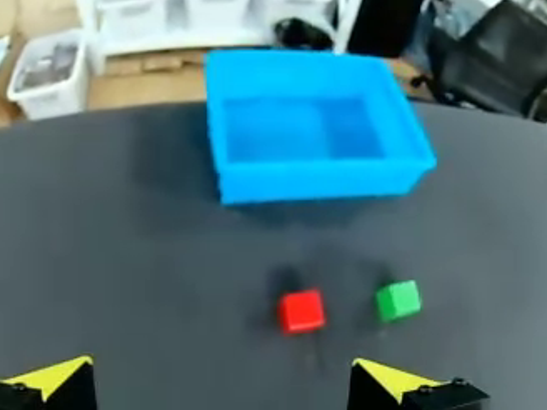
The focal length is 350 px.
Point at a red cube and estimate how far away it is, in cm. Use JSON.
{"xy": [302, 312], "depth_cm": 28.8}
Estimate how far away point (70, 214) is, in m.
0.342
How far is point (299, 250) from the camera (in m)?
0.341
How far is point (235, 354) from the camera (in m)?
0.298
